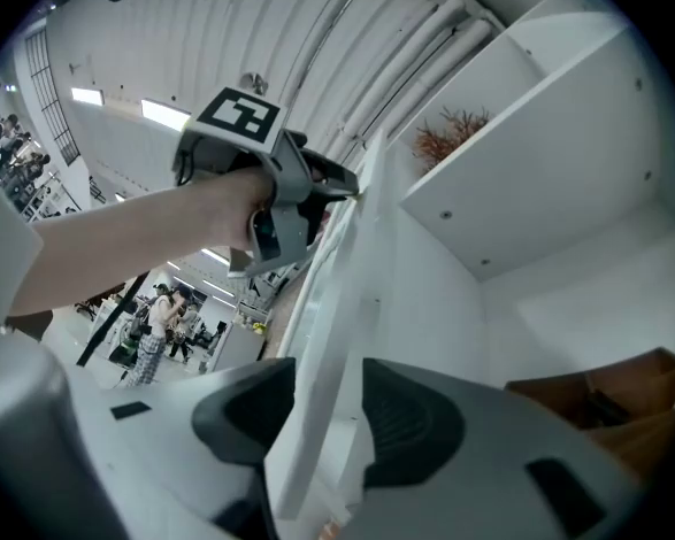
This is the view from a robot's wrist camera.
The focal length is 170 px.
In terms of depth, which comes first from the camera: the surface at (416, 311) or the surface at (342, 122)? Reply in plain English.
Out of the surface at (416, 311) and the surface at (342, 122), closest to the camera is the surface at (416, 311).
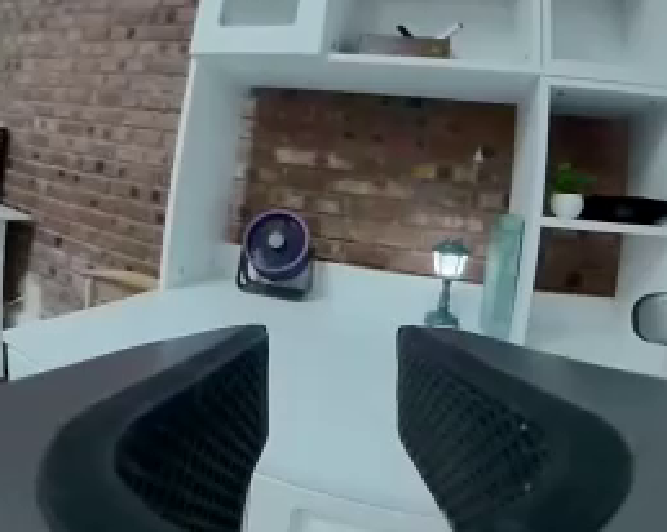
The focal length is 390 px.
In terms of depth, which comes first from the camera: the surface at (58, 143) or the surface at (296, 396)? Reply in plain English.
Out of the surface at (58, 143) and the surface at (296, 396), closest to the camera is the surface at (296, 396).
